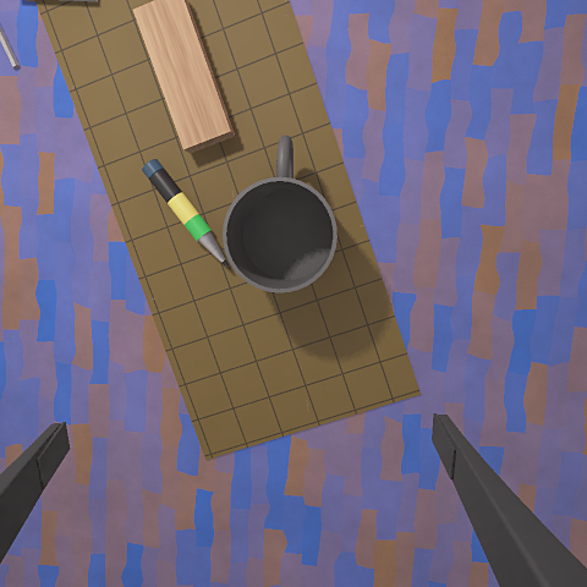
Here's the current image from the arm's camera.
How distant is the mug from the gripper fingertips?
A: 35 cm
B: 24 cm
Answer: A
The block at (184, 73): how far in front of the fingers, along the direction the hand points?
A: 37 cm
B: 77 cm
C: 17 cm
D: 161 cm
Answer: A
To grab the marker, do I steer left or right?
A: right
B: left
Answer: B
For the next grasp on the block at (184, 73), shift left or shift right?
A: right
B: left
Answer: B
Which way is the point at (367, 404) from the fingertips, left or right, and how far?
A: right: 9 cm
B: left: 9 cm
Answer: A
How big is the sideways gap from the hand to the point at (385, 500), and which way?
A: left: 11 cm
B: right: 11 cm
Answer: B
What is the up/down distance the TCP must travel in the tool frame to align with the block at (184, 73)?
A: down: 12 cm
B: up: 12 cm
Answer: B
